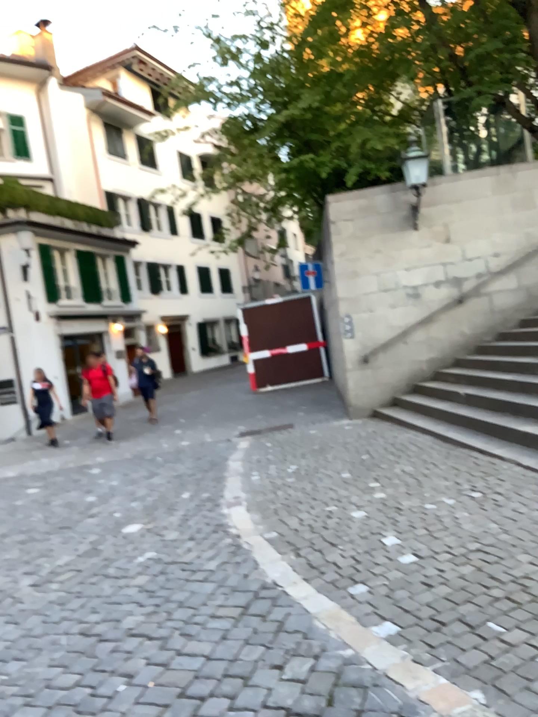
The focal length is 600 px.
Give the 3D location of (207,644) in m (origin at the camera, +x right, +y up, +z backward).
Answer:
(-0.29, -1.41, -2.91)

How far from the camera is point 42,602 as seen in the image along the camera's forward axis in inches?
147

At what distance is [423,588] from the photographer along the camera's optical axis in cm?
315

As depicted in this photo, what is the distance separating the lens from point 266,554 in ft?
13.3

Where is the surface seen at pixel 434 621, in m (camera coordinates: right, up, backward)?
(0.77, -1.25, -2.79)

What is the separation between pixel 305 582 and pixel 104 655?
116cm

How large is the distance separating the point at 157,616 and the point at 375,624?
121 cm

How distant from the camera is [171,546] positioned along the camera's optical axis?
451 centimetres

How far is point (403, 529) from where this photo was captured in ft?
13.2

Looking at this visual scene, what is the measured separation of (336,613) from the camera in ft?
9.97

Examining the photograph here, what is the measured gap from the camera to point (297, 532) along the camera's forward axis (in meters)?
4.38

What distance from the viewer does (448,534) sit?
12.5 feet

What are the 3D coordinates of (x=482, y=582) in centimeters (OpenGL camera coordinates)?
(110, -119, -310)

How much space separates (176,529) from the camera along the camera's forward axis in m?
4.90
